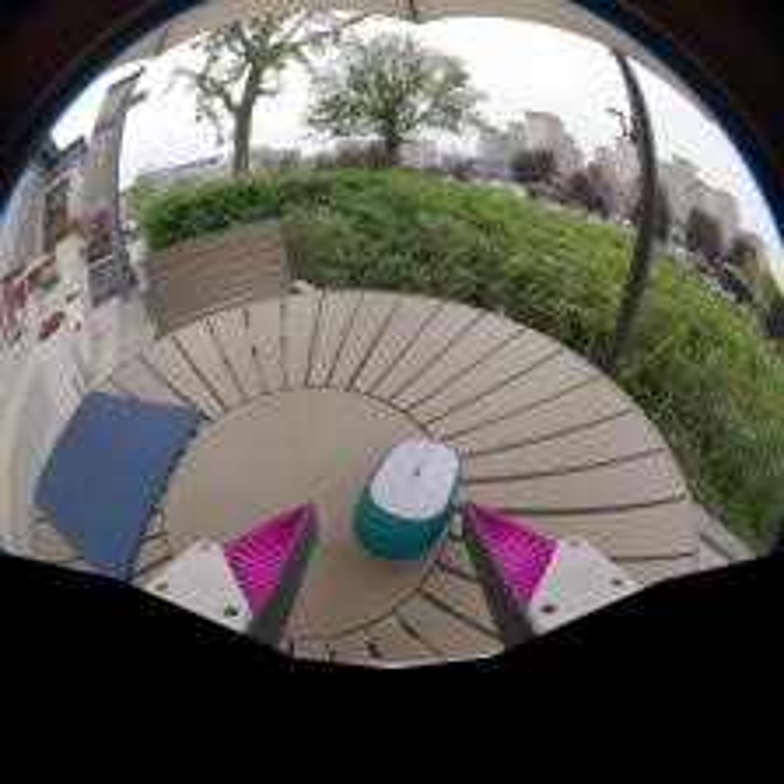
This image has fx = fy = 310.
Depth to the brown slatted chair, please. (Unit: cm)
73.7 centimeters
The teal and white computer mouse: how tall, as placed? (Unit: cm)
2.9 centimeters
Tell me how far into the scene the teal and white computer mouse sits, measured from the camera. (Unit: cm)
17.9 centimeters
